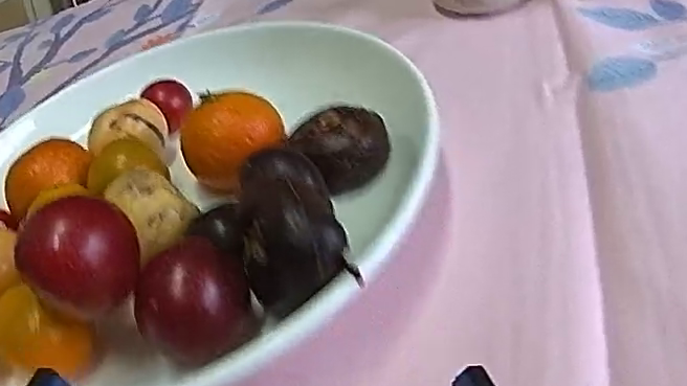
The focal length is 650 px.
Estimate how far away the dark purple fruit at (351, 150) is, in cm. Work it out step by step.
Physical size ≈ 3.5 cm
Edge pixels: (318, 112), (375, 177)
Size in the image = √((375 - 318)² + (177 - 112)²) = 86 px
Depth = focal length · physical size / size in the image = 650 · 3.5 / 86 = 26.5 cm
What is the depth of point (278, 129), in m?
0.270
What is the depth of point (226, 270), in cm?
19.8
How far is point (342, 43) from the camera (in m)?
0.309
